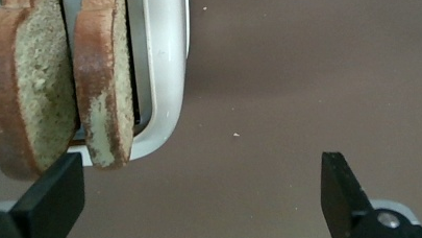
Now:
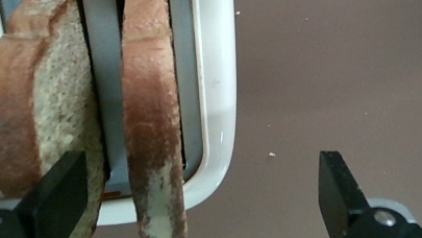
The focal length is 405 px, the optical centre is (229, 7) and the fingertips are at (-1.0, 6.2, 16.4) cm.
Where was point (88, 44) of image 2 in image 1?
[64, 20]
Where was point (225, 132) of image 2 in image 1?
[170, 94]
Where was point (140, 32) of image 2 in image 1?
[92, 6]
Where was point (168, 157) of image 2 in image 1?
[104, 88]
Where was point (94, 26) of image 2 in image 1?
[69, 7]
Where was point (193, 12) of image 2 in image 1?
out of view
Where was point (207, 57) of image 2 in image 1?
[154, 33]
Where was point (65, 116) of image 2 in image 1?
[40, 66]
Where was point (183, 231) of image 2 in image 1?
[119, 148]
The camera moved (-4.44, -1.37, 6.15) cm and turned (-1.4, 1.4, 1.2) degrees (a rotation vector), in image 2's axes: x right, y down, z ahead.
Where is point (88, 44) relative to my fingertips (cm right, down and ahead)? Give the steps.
Same point in image 1: (64, 20)
Lens distortion: small
Corrected for the turn = (64, 20) rotated by (1.4, -1.4, -1.2) degrees = (53, 14)
Parallax in x = 53 − 88 = -35 px
Pixels from centre = 53 − 229 = -176 px
Depth = (focal length × move right − pixels from centre × move ahead) / parallax = (405 × (-4.44) − (-176) × 6.15) / (-35) = (-1798.2 − (-1082.4)) / (-35) = -715.8 / (-35) = 20.5 cm
Right of the camera = (x − centre x) × depth / focal length = (88 − 229) × 20.5 / 405 = -7.1 cm
Down from the camera = (y − centre y) × depth / focal length = (44 − 7) × 20.5 / 405 = 1.9 cm
Offset = (right, down, depth) − fingertips = (-7.1, 1.9, 20.5) − (-1.0, 6.2, 16.4) = (-6.1, -4.3, 4.1) cm
Between the fingers? no
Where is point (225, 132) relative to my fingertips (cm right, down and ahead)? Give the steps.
Same point in image 1: (170, 94)
Lens distortion: small
Corrected for the turn = (170, 94) rotated by (1.4, -1.4, -1.2) degrees = (162, 85)
Parallax in x = 162 − 225 = -63 px
Pixels from centre = 162 − 229 = -67 px
Depth = (focal length × move right − pixels from centre × move ahead) / parallax = (405 × (-4.44) − (-67) × 6.15) / (-63) = (-1798.2 − (-412.05)) / (-63) = -1386.15 / (-63) = 22.0 cm
Right of the camera = (x − centre x) × depth / focal length = (225 − 229) × 22.0 / 405 = -0.2 cm
Down from the camera = (y − centre y) × depth / focal length = (132 − 7) × 22.0 / 405 = 6.8 cm
Offset = (right, down, depth) − fingertips = (-0.2, 6.8, 22.0) − (-1.0, 6.2, 16.4) = (0.8, 0.6, 5.6) cm
Between the fingers? no
